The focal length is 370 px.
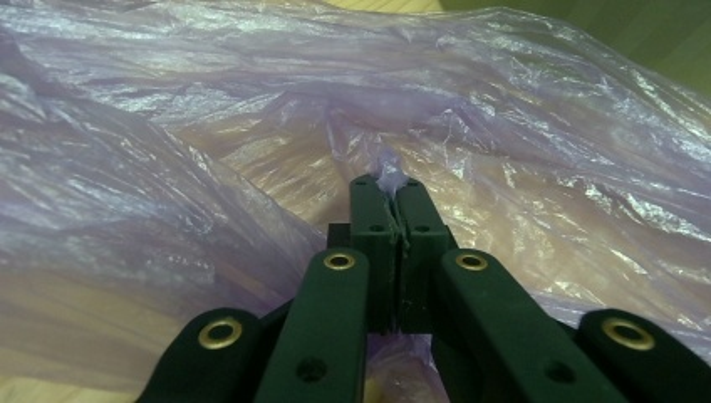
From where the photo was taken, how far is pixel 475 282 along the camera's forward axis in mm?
69

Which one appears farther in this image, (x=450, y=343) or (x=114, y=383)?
(x=114, y=383)

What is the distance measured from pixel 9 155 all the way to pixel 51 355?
0.07m

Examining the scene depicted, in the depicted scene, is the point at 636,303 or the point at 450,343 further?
the point at 636,303

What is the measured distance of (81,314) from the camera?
10.4 centimetres

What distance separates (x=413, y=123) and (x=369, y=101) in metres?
0.02

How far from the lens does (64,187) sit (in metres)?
0.12

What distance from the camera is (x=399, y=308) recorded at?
8.8 centimetres

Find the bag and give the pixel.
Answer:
[503,126]

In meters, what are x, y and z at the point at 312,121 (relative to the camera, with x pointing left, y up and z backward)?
(0.018, 0.034, -0.153)

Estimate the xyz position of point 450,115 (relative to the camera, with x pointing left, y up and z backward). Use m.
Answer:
(-0.041, 0.038, -0.158)

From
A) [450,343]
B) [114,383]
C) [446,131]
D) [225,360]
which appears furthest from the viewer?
[446,131]

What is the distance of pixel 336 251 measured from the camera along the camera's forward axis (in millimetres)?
79

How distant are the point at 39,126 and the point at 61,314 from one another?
0.223 ft

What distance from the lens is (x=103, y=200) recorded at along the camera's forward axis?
0.12 m

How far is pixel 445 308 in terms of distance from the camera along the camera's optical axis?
2.99 inches

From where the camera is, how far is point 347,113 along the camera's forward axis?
0.15 m

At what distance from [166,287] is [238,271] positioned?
0.02m
